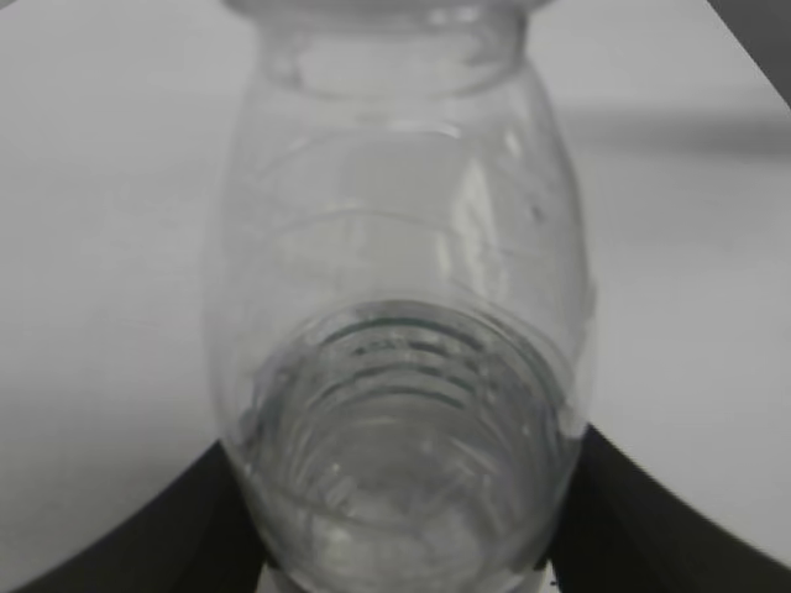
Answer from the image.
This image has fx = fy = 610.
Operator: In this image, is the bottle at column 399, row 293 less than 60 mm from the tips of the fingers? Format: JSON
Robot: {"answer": false}
